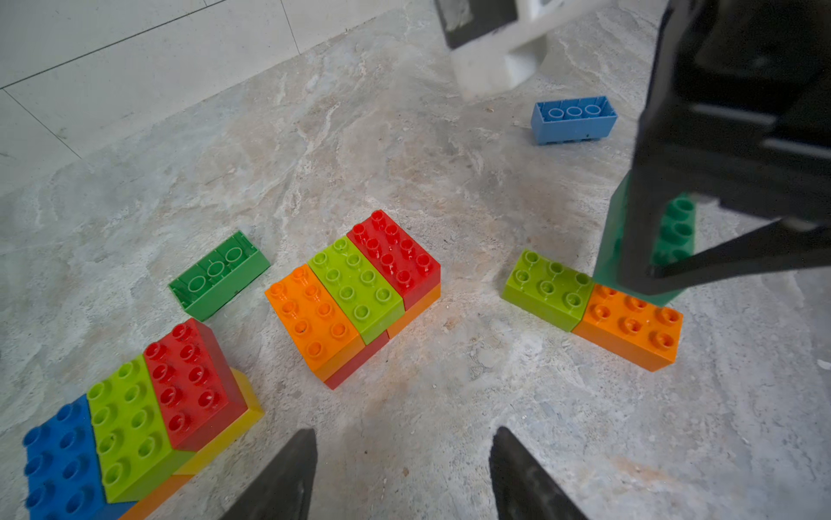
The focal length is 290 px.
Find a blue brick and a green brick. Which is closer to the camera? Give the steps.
Blue brick: at (567, 120), depth ≈ 25.7 cm
Green brick: at (546, 287), depth ≈ 18.4 cm
Depths: 18.4 < 25.7
Closer to the camera: green brick
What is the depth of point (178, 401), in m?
0.15
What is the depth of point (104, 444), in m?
0.15
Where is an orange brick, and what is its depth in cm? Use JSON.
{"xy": [636, 329], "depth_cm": 16.3}
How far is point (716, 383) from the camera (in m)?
0.16
